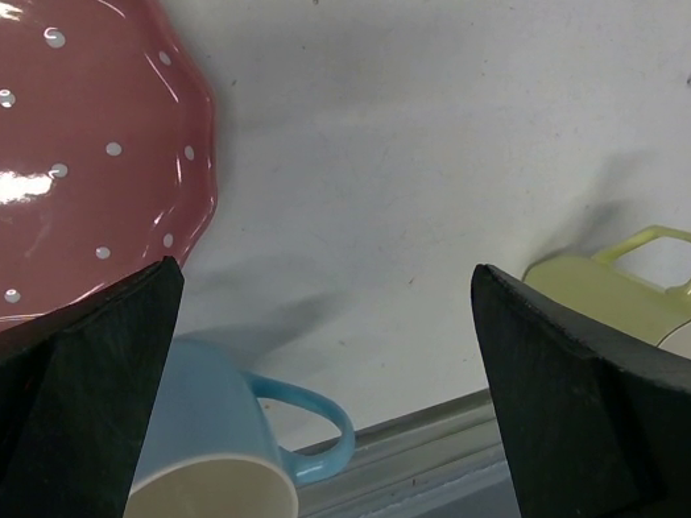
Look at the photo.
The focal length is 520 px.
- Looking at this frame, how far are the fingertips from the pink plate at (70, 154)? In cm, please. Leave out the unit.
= 14.8
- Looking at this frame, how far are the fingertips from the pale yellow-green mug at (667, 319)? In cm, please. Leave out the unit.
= 22.6
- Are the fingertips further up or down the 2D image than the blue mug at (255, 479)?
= up
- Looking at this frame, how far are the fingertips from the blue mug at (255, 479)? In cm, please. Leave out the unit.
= 14.4
